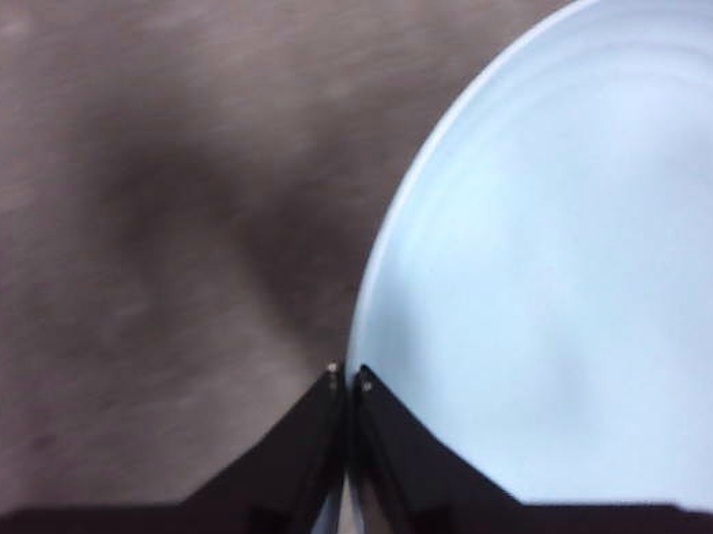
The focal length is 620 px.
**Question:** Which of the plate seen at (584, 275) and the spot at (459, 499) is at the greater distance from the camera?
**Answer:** the plate seen at (584, 275)

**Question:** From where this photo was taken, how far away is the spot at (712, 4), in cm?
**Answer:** 16.1 cm

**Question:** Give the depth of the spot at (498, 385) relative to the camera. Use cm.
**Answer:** 16.8 cm

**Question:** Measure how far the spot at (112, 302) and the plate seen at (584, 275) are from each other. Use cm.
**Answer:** 20.7 cm

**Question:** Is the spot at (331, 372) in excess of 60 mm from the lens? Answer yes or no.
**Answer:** yes

